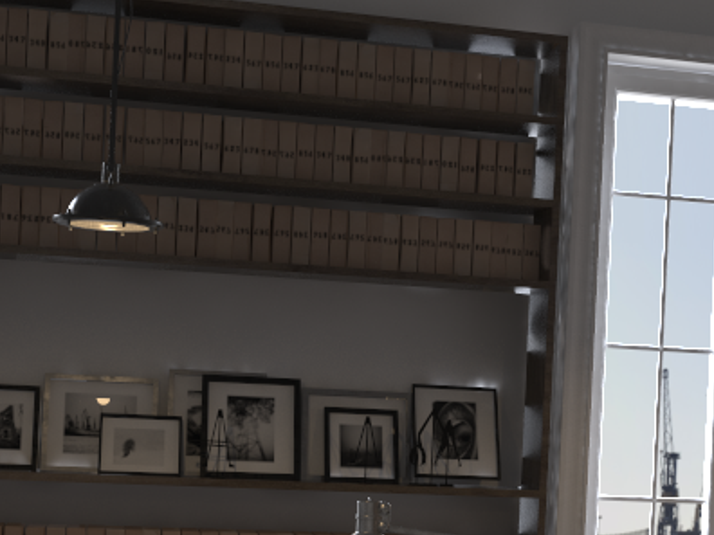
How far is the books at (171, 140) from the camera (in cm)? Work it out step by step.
Edges: (172, 110), (170, 170)
True size ≈ 22.0 cm
Size in pixels = √((172 − 170)² + (170 − 110)²) = 60 px
Focal length ≈ 1600 px
Depth = focal length × true size / size in pixels = 1600 × 22.0 / 60 = 586.7 cm
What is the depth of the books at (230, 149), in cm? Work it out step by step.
Edges: (233, 116), (230, 175)
True size ≈ 22.2 cm
Size in pixels = √((233 − 230)² + (175 − 116)²) = 59 px
Depth = focal length × true size / size in pixels = 1600 × 22.2 / 59 = 602.0 cm
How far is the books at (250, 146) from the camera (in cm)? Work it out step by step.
Edges: (253, 118), (251, 176)
True size ≈ 21.8 cm
Size in pixels = √((253 − 251)² + (176 − 118)²) = 58 px
Depth = focal length × true size / size in pixels = 1600 × 21.8 / 58 = 601.4 cm
